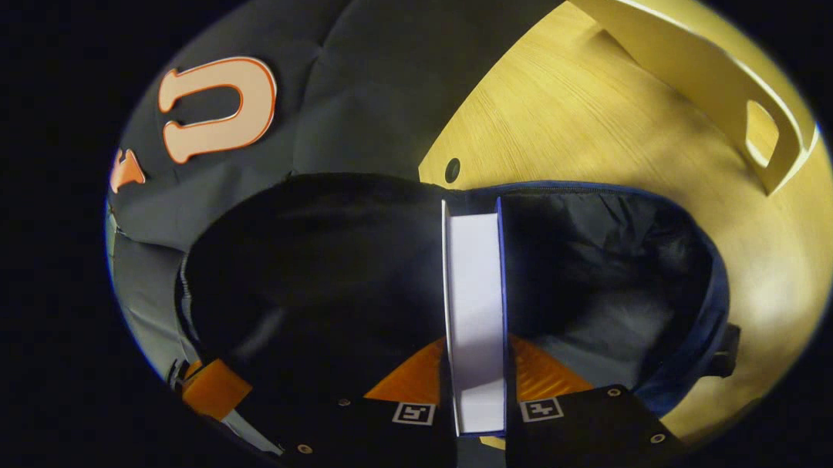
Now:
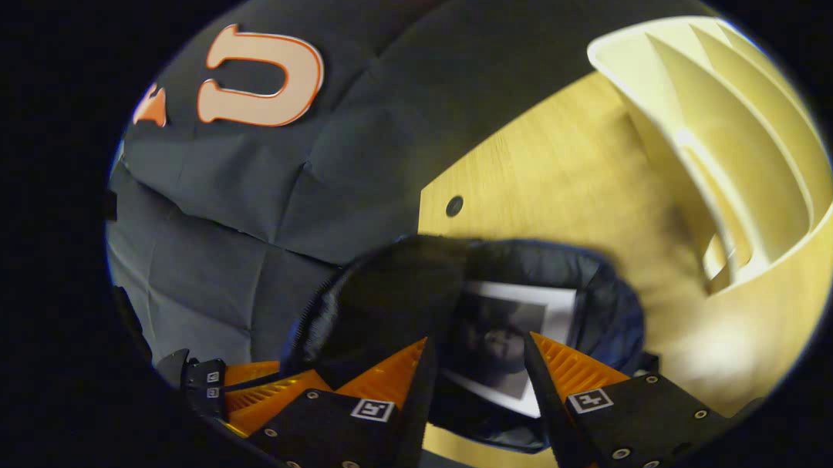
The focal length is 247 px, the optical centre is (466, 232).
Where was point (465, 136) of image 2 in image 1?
[443, 100]
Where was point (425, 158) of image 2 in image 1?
[410, 135]
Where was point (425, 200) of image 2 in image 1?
[423, 173]
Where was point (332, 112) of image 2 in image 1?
[299, 112]
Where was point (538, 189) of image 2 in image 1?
[537, 126]
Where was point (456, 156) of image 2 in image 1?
[442, 124]
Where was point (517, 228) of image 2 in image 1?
[529, 174]
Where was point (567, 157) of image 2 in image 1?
[556, 86]
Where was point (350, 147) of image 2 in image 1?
[329, 143]
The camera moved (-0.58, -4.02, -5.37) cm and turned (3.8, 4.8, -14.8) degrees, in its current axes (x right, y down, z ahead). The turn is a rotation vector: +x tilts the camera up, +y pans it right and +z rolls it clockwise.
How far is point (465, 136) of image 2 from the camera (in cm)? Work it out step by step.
In image 1: (443, 100)
Lens distortion: too large to triangulate
Depth by eye ≈ 49.8 cm
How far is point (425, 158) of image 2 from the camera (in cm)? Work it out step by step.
In image 1: (410, 135)
Lens distortion: too large to triangulate
Depth by eye ≈ 55.1 cm
